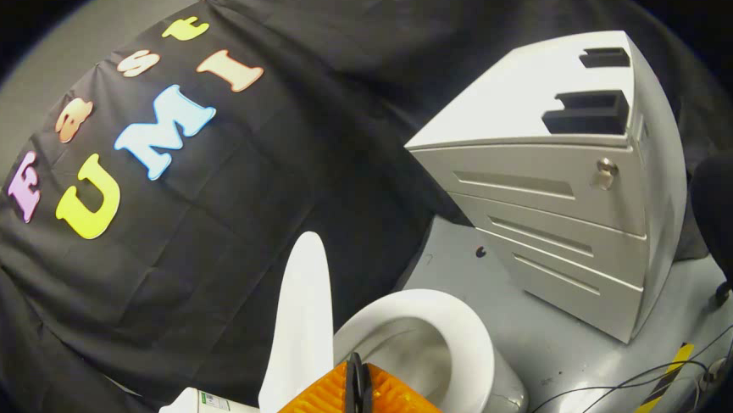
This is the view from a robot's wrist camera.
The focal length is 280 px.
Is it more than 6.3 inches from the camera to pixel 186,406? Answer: Yep
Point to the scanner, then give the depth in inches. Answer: I can't spot any scanner.
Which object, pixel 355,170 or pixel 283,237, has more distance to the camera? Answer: Pixel 355,170
